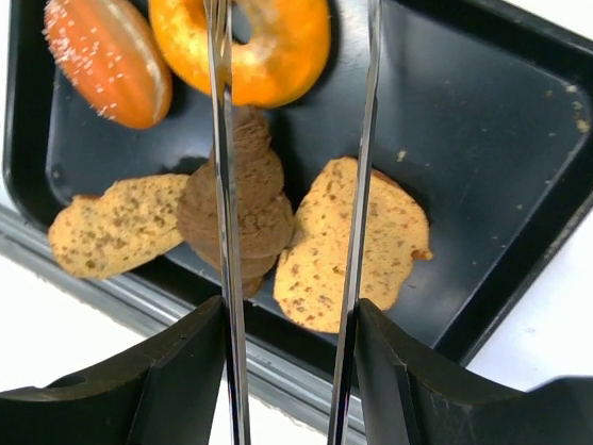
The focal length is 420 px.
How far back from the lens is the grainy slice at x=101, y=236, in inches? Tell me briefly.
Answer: Roughly 10.6 in from the viewpoint.
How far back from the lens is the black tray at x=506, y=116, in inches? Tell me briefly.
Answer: Roughly 8.7 in from the viewpoint.
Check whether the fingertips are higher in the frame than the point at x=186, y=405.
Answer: Yes.
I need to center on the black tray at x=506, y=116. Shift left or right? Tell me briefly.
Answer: From what I can see, right.
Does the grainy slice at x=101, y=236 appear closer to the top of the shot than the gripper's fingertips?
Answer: Yes.
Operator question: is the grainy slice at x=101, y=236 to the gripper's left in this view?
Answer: yes
